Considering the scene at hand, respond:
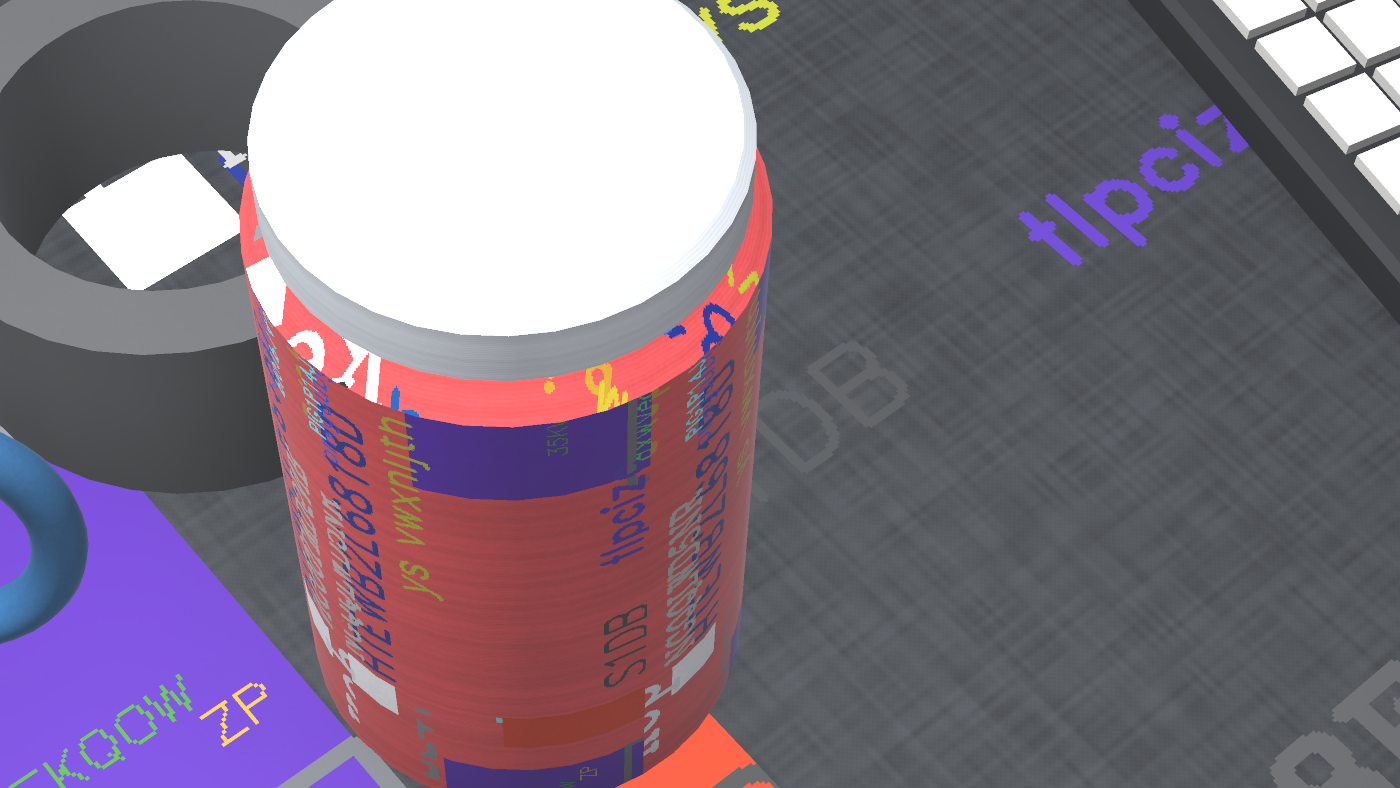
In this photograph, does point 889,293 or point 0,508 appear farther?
point 889,293

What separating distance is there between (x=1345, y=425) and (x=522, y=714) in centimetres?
19.6

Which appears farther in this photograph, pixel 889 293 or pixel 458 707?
pixel 889 293

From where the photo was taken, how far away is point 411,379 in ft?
1.244

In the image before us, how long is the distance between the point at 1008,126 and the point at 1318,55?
0.232 feet

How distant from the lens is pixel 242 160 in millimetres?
577

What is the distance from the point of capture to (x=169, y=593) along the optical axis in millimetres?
512

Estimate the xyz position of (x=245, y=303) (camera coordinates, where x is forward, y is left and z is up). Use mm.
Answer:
(494, 87, 17)

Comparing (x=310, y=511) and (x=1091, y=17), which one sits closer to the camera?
(x=310, y=511)

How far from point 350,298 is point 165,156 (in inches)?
8.73

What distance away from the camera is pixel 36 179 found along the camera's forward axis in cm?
55.0

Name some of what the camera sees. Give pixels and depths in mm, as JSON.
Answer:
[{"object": "jar", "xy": [513, 372], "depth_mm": 374}]

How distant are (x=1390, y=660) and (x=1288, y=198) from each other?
11.8cm

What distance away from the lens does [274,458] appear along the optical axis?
52.3 cm

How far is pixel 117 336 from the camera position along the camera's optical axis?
48.9 cm

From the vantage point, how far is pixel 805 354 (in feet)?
1.805

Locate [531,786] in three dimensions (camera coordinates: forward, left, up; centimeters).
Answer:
(47.5, 3.1, -7.2)

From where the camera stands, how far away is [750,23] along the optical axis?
0.605 meters
